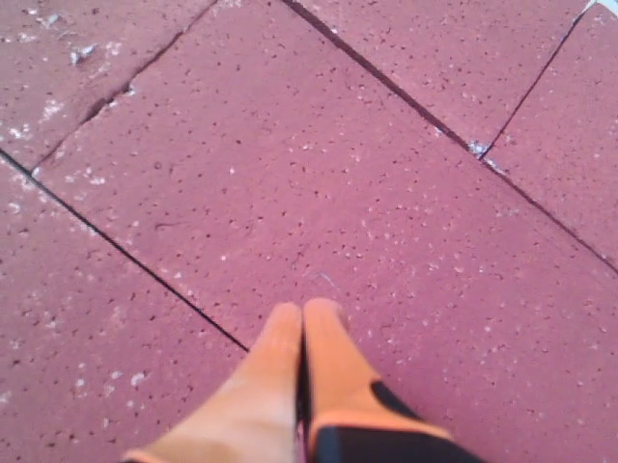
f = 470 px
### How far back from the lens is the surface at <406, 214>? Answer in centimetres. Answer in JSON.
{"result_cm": 19.0}

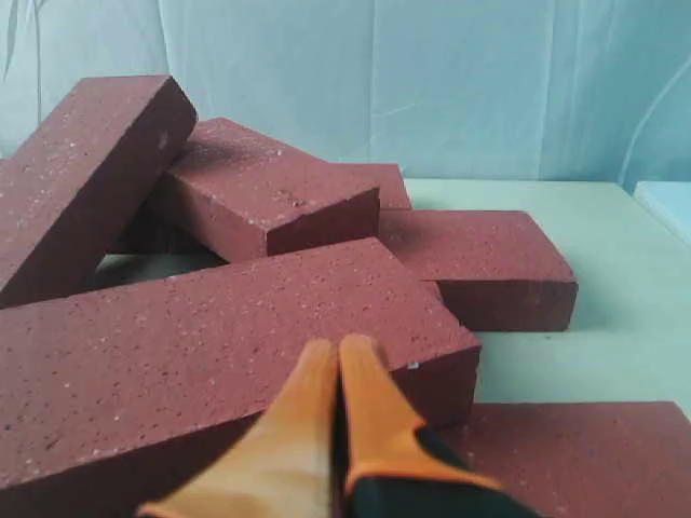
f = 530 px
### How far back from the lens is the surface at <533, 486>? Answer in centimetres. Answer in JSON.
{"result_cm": 25.8}

